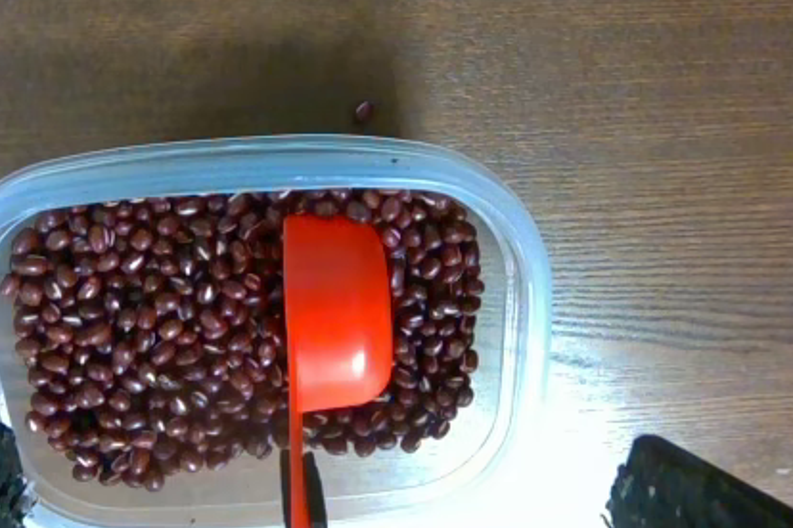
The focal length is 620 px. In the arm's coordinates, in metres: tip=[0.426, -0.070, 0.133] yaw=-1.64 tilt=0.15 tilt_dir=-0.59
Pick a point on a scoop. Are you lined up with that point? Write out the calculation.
Scoop: pixel (336, 270)
Going straight down, the gripper lands at: (307, 278)
Gap right in the picture ~ 0.008 m
Gap up in the picture ~ 0.002 m
Picture right, in the arm's axes = (cos(yaw), sin(yaw)) = (cos(-1.64), sin(-1.64)) = (-0.069, -0.998)
Picture up, in the arm's axes = (-sin(yaw), cos(yaw)) = (0.998, -0.069)
Move = gap right * picture right + gap up * picture up = 0.008 * (-0.069, -0.998) + 0.002 * (0.998, -0.069) = (0.001, -0.008) m
New position = tip + move = (0.426, -0.070) + (0.001, -0.008) = (0.427, -0.078) m
Length of the move = sqrt(0.001**2 + (-0.008)**2) = 0.008 m
Lined up (within 0.02 m)? 0.008 < 0.02, so yes
